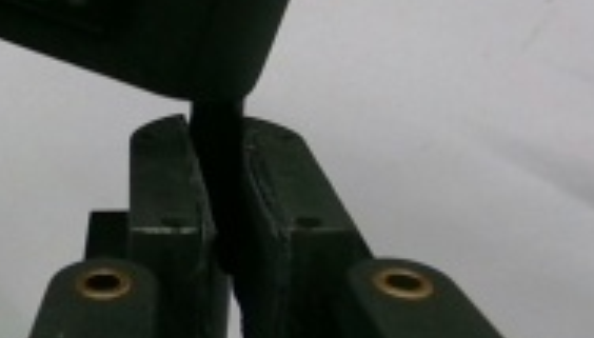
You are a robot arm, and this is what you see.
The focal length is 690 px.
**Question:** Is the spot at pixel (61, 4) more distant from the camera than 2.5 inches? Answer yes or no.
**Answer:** yes

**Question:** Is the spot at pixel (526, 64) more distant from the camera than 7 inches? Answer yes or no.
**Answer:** yes

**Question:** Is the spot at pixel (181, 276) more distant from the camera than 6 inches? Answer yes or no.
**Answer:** no

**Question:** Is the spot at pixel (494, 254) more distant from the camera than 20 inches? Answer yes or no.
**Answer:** no

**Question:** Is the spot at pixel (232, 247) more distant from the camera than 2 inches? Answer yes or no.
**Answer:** yes

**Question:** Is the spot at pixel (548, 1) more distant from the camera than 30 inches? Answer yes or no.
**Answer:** no

